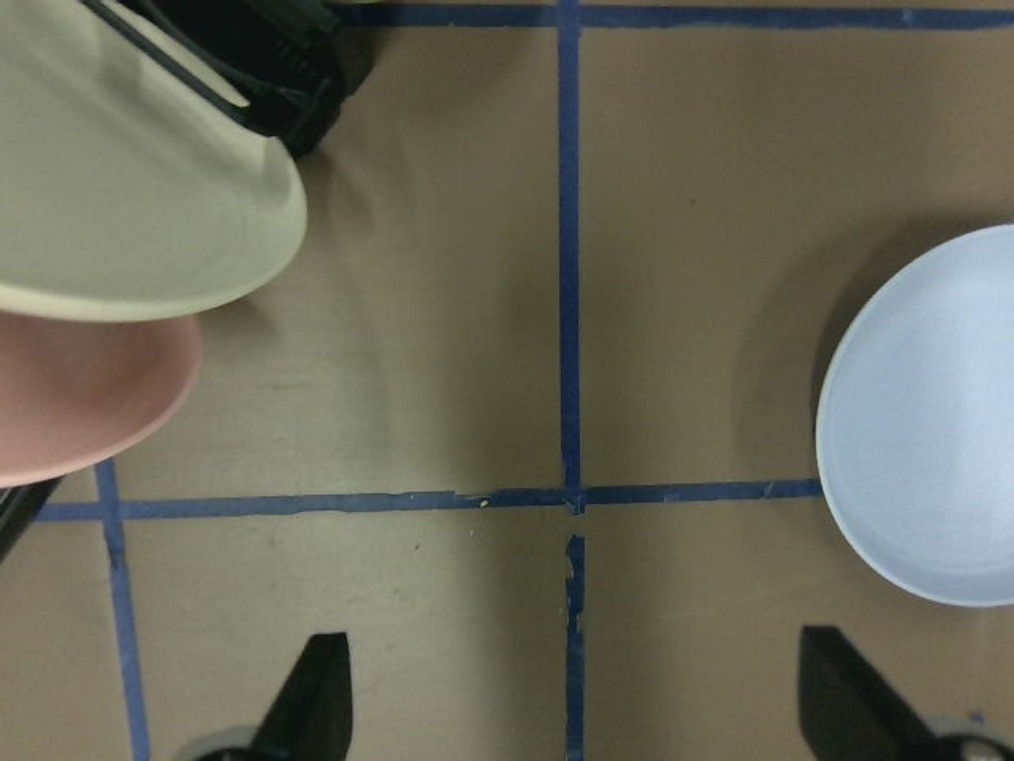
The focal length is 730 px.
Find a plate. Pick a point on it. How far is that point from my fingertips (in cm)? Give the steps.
Where the fingertips would meet: pixel (568, 647), depth: about 16.0 cm
Plate: pixel (916, 395), depth: about 38.8 cm
Ahead = object depth - fingertip depth = 38.8 - 16.0 = 22.8 cm
Right of the fingertips: about 20.2 cm
Down from the fingertips: about -5.1 cm
Total distance = sqrt(ahead^2 + right^2 + down^2) = sqrt(22.8^2 + 20.2^2 + (-5.1)^2) = 30.9 cm
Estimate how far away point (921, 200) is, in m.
0.374
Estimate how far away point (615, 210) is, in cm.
36.5
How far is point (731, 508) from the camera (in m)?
0.398
